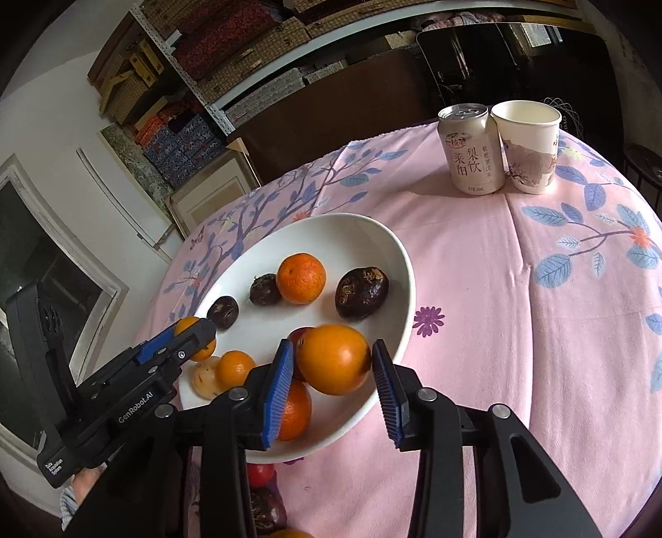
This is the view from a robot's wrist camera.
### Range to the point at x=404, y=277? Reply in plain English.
Estimated at 17.7 centimetres.

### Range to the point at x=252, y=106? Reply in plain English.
Estimated at 90.7 centimetres.

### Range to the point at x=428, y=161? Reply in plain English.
Estimated at 30.9 centimetres.

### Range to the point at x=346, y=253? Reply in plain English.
Estimated at 25.6 centimetres.

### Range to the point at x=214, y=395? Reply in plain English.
Estimated at 20.2 centimetres.

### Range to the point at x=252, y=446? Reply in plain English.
Estimated at 6.6 centimetres.

